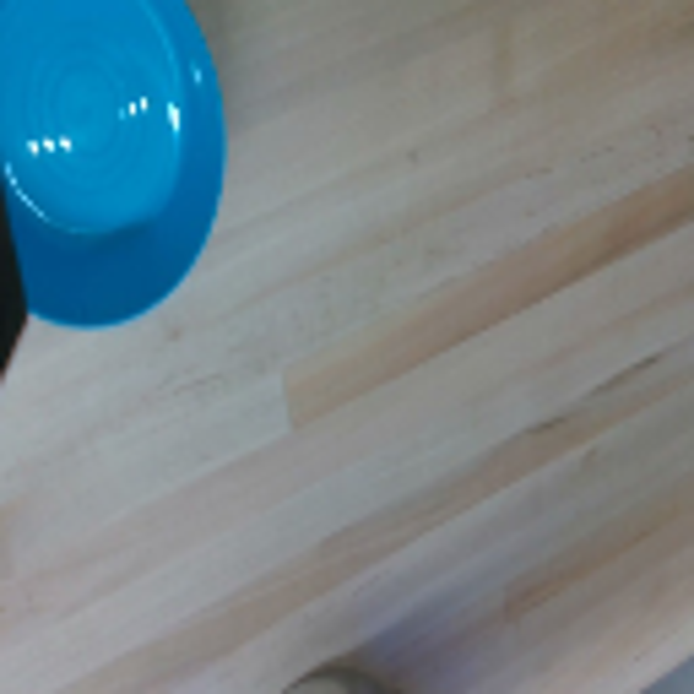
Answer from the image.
> Let me know the depth of the surface at [51, 550].
37.0 cm
> At what distance from the camera does the surface at [121, 67] appear?
31.0 cm
> Can you estimate how far the surface at [642, 46] is from the surface at [40, 295]?
34.3 cm
> For this image, determine the depth of the surface at [268, 658].
44.5 cm
> What's the distance to the surface at [642, 46] from the camera position?
39.6 cm
